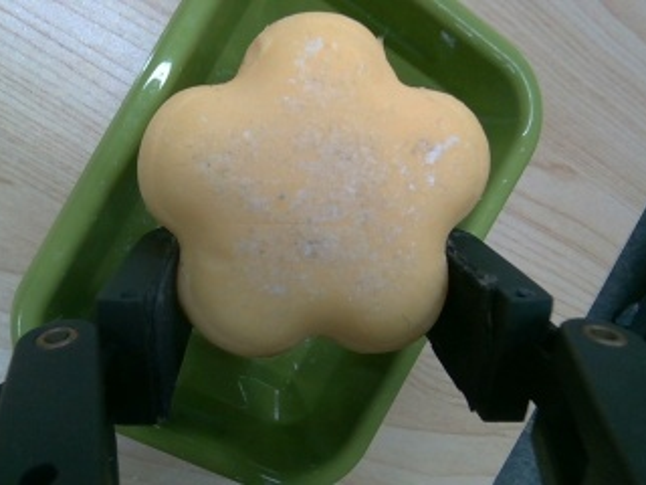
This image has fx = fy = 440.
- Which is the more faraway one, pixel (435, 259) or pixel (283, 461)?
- pixel (283, 461)
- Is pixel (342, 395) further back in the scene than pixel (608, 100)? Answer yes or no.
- no
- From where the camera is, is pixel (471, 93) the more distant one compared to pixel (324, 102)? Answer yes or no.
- yes
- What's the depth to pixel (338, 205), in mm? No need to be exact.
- 71 millimetres
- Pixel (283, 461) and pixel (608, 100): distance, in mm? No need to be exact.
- 167 millimetres
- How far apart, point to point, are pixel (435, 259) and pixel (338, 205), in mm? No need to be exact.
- 21 millimetres
